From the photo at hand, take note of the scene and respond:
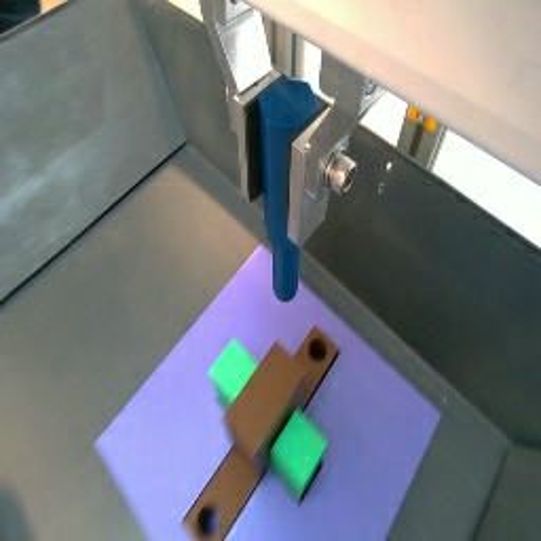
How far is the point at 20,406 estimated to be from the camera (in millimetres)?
374

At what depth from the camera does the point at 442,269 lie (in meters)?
0.331

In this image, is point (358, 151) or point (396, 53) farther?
point (358, 151)

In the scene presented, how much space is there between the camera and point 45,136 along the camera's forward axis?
17.85 inches

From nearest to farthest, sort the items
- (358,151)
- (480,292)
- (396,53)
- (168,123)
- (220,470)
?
(396,53) → (220,470) → (480,292) → (358,151) → (168,123)

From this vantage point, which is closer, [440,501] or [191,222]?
[440,501]

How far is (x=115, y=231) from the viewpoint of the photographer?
47.8 centimetres

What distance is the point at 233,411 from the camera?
0.765 ft

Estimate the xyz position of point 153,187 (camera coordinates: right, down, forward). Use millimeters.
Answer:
(-174, -98, 514)

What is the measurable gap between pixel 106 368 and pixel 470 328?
40.4 centimetres

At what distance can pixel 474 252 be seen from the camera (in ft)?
0.993

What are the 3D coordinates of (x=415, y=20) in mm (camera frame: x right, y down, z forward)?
(28, -34, 60)

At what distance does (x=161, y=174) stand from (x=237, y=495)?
1.264 ft

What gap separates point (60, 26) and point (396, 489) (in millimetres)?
595

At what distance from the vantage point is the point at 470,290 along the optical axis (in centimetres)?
31.9

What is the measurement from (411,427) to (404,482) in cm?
3.7

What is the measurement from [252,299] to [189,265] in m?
0.127

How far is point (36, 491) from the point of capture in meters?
0.338

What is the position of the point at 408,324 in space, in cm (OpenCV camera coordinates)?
(16.7, 4.7, 38.1)

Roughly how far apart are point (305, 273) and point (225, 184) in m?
0.170

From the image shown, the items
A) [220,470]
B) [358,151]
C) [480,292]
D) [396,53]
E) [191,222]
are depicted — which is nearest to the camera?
[396,53]

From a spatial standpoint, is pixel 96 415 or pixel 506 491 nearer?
pixel 506 491

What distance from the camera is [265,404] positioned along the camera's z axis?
0.235 m
